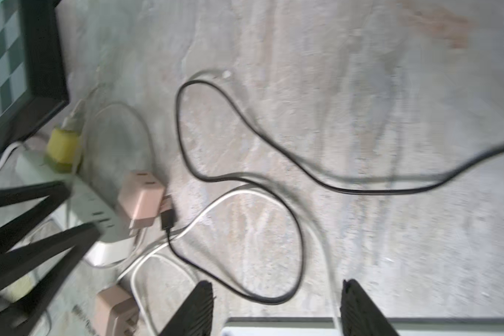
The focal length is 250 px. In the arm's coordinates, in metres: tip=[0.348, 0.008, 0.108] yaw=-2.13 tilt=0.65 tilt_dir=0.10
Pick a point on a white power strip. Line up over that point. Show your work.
White power strip: at (89, 208)
Where the gripper would land: (333, 226)
Gap right in the image ≈ -0.272 m
Gap up in the image ≈ -0.006 m (as if seen from straight overhead; perspective puts the point's pixel above the landing spot)
Image right, in the arm's axes = (cos(yaw), sin(yaw)) = (cos(-2.13), sin(-2.13)) = (-0.531, -0.848)
Image up, in the arm's axes = (-sin(yaw), cos(yaw)) = (0.848, -0.531)
Move = gap right × image right + gap up × image up = -0.272 × (-0.531, -0.848) + (-0.006) × (0.848, -0.531) = (0.139, 0.234) m
Goal = tip + move = (0.348, 0.008) + (0.139, 0.234) = (0.487, 0.242) m
Length of the move = √(0.139² + 0.234²) = 0.272 m
Lined up before the move (within 0.02 m)? 0.272 ≥ 0.02, so no
